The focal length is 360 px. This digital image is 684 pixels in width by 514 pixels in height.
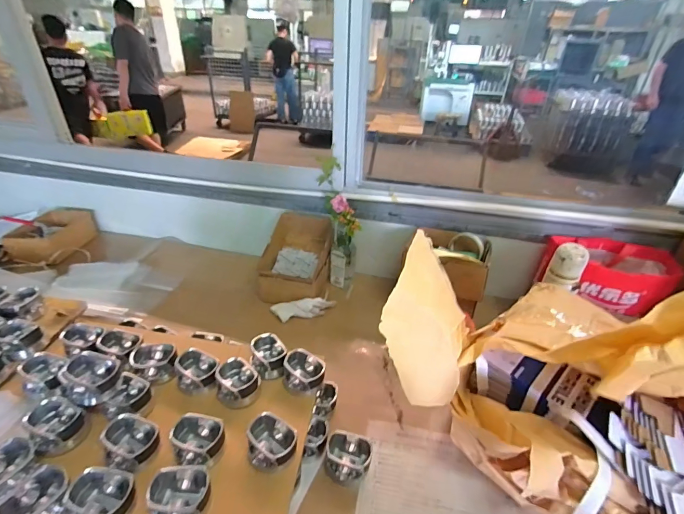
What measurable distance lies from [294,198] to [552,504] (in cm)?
83.8

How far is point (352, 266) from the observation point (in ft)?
3.29

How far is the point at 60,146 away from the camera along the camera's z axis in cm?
108.6

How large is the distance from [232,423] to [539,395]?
0.52 m

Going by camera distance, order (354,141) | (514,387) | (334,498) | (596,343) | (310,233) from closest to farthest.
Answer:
(596,343) < (334,498) < (514,387) < (354,141) < (310,233)

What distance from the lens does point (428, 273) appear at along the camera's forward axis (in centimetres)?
54.7

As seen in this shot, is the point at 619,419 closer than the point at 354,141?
Yes

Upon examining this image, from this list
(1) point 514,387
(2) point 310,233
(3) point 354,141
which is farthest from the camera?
(2) point 310,233

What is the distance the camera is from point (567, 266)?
72.5 centimetres

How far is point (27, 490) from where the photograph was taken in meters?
0.47

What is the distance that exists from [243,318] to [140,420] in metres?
0.41

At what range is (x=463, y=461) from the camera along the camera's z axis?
616 mm

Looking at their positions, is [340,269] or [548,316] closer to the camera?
[548,316]

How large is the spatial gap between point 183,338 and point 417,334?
0.52m

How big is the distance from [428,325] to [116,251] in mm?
1067

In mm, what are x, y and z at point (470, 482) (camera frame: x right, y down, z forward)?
(210, 367, 587)

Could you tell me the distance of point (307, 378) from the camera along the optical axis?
2.094 ft

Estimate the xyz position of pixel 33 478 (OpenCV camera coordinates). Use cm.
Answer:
(-40.7, 29.1, 47.4)

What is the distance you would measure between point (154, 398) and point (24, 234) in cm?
80.1

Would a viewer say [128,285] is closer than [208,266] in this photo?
Yes

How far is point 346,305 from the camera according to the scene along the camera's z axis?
37.99 inches

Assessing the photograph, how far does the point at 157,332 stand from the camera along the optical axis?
774 mm

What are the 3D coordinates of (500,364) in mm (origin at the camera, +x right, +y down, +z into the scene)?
(289, 197, 656)
